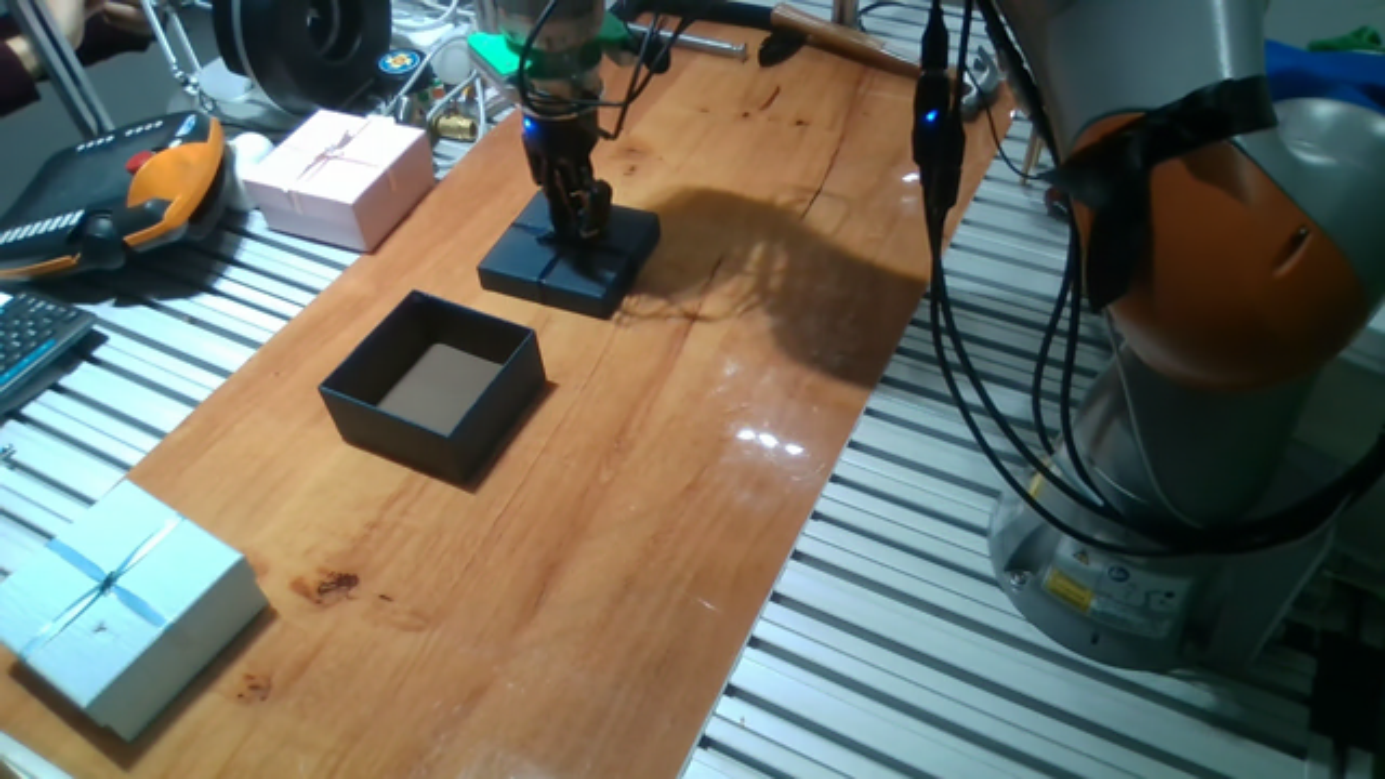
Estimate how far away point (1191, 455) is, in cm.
65.3
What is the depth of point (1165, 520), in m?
0.67
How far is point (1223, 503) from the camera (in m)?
0.65
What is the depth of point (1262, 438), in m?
0.65
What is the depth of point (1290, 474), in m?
0.66
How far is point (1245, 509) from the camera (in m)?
0.66
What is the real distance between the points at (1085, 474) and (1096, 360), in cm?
8.4
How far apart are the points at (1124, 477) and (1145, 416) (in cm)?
4.3
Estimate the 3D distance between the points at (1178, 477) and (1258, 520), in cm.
6.5
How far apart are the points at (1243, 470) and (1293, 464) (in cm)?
3.6
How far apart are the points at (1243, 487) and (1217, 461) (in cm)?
2.4
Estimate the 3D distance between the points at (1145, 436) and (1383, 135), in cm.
22.4
